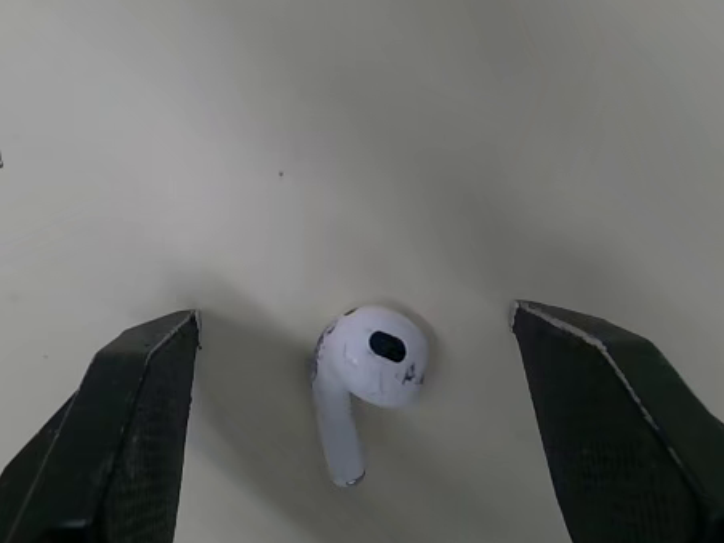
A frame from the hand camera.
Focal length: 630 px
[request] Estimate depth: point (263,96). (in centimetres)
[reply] 10 cm
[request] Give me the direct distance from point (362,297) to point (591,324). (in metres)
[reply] 0.04 m
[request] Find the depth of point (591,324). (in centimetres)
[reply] 9 cm
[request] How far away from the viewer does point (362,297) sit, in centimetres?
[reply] 11 cm
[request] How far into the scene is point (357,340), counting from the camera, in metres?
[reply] 0.10 m
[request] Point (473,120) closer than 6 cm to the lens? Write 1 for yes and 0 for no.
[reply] 0
